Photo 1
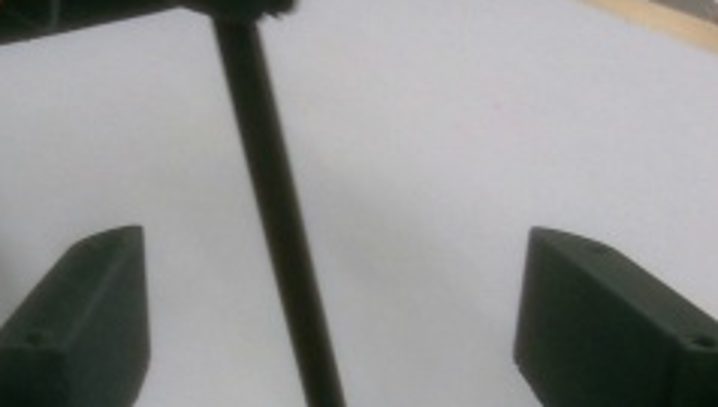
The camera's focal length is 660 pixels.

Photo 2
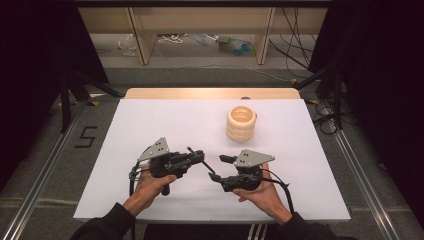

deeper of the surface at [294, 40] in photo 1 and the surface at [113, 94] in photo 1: the surface at [294, 40] in photo 1
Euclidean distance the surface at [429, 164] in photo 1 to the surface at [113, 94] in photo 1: 7.4 inches
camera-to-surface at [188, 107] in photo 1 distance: 14.3 inches
